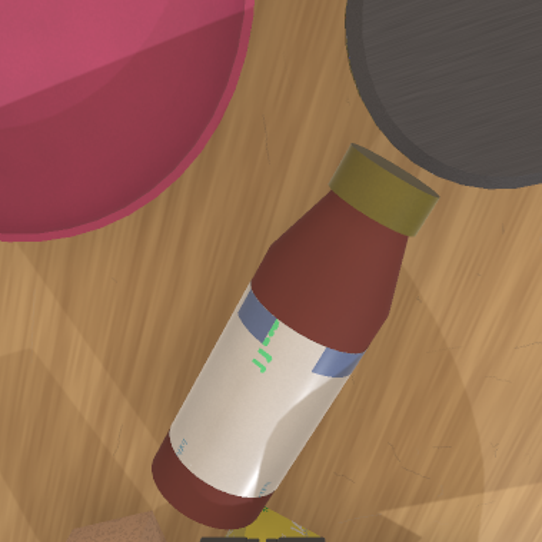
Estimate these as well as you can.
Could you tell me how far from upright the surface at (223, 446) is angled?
77 degrees
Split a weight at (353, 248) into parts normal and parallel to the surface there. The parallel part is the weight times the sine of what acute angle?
19 degrees
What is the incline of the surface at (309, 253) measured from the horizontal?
41 degrees
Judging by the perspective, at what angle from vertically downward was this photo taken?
18 degrees
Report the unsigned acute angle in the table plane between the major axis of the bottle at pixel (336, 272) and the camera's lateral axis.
62 degrees
